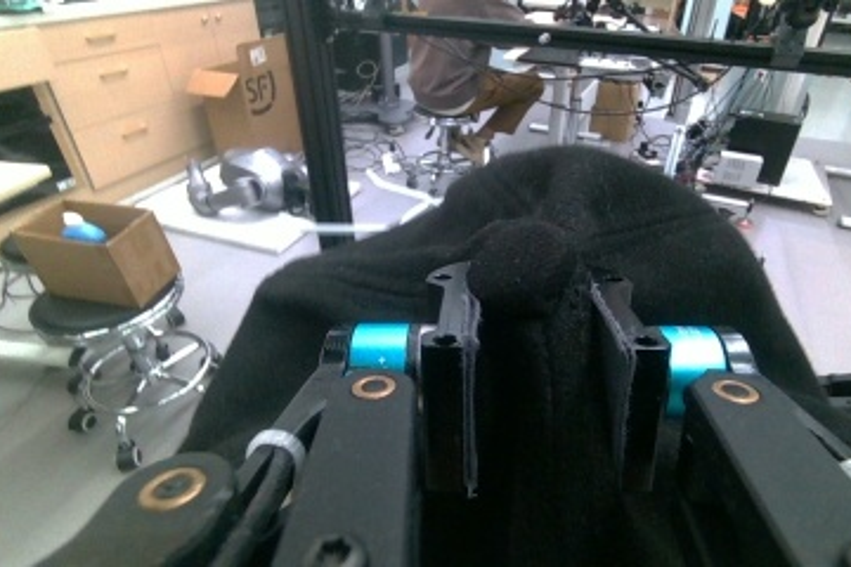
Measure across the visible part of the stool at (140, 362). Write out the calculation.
True size ≈ 37.7 cm
Edges: (70, 388), (201, 340)
Size in the image = √((201 - 70)² + (388 - 340)²) = 140 px
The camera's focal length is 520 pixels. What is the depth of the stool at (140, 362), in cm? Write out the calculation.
Depth = focal length × true size / size in the image = 520 × 37.7 / 140 = 140.0 cm
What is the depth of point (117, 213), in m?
1.160
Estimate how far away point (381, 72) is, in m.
3.484
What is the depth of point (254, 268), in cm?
204.2
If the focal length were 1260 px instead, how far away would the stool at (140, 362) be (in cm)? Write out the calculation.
Depth = focal length × true size / size in the image = 1260 × 37.7 / 140 = 339.3 cm
